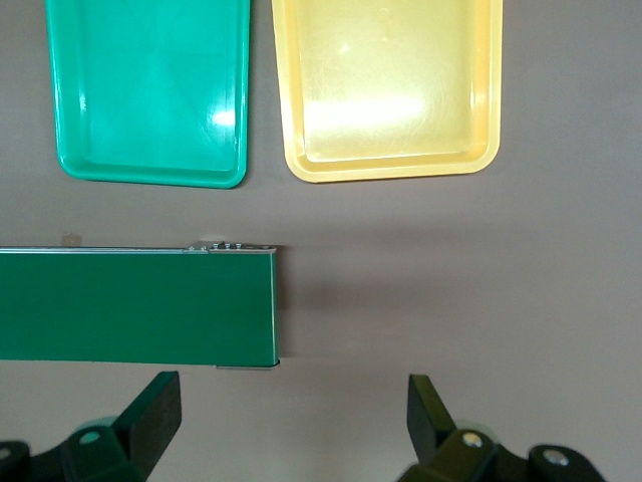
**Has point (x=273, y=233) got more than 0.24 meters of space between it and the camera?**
Yes.

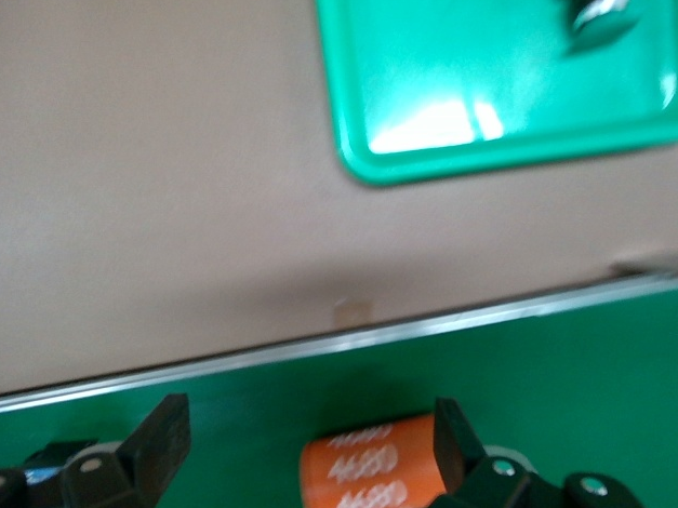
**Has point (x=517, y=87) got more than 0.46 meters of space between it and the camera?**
No.

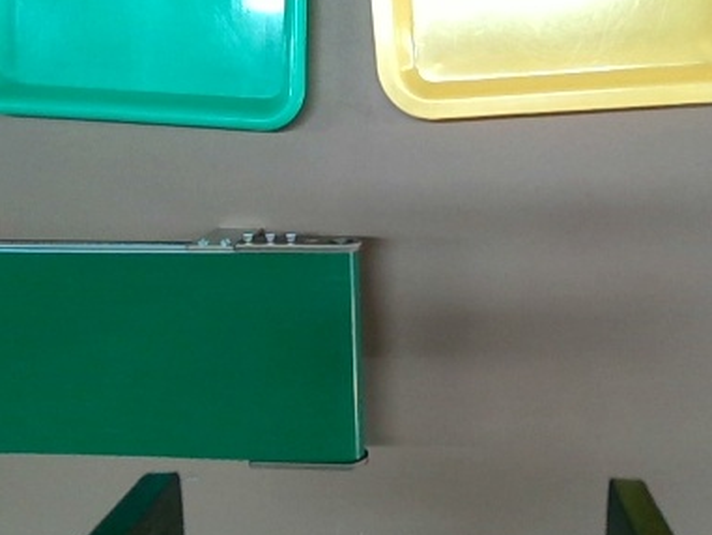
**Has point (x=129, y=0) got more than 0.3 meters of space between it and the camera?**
Yes.

